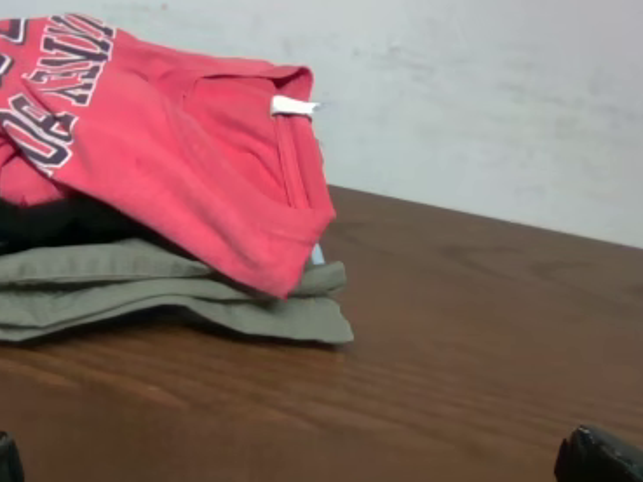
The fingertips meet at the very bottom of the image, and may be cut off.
Query: To get the tool pointing straight at the white tag located at (284, 107), which way do I go and by how much, in cm? Return JSON. Use signs: + is right and down.
Result: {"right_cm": -0.4, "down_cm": 0.0}
Query: Along the approach axis, how far is the khaki garment located at (21, 294) ahead of the jaws, in cm? Return JSON.
Result: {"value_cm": 19.7}
Query: How far should you strafe to line up with the khaki garment located at (21, 294), in cm? Return JSON. Count right as positive.
Result: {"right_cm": -14.8}
Query: Along the approach axis only, how far from the fingertips to the white tag located at (284, 107), in cm? Return JSON.
Result: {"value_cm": 29.6}
